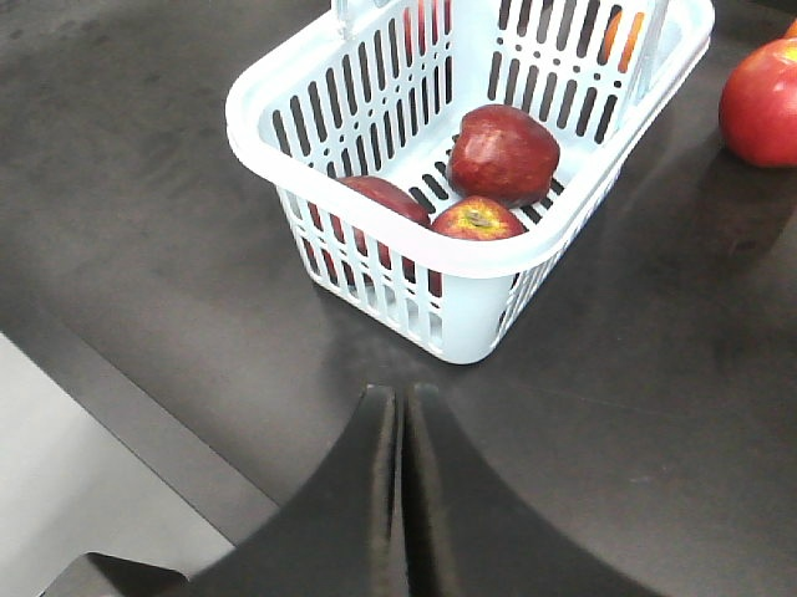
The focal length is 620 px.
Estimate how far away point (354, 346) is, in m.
0.42
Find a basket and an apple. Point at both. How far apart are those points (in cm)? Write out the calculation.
Basket: pixel (294, 129), depth ≈ 37.4 cm
Apple: pixel (504, 154), depth ≈ 42.2 cm
Offset in the image plane ≈ 13.6 cm
Depth offset = 42.2 - 37.4 = 4.8 cm
Total distance = √(offset in the image plane² + depth offset²) = √(13.6² + 4.8²) = 14.4 cm
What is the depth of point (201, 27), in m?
0.65
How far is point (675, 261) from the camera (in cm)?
45.8
